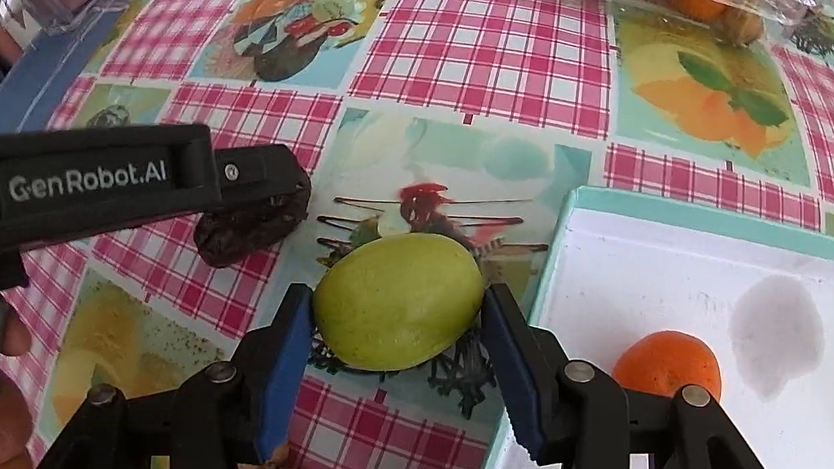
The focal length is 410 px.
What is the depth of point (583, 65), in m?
0.177
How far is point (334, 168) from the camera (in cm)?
18.3
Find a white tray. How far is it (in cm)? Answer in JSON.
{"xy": [622, 279], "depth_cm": 13.3}
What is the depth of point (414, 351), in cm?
10.5
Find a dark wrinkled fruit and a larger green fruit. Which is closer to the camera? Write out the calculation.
Dark wrinkled fruit: at (226, 237), depth ≈ 15.5 cm
Larger green fruit: at (398, 301), depth ≈ 10.4 cm
Compare the depths: 10.4 < 15.5
Closer to the camera: larger green fruit
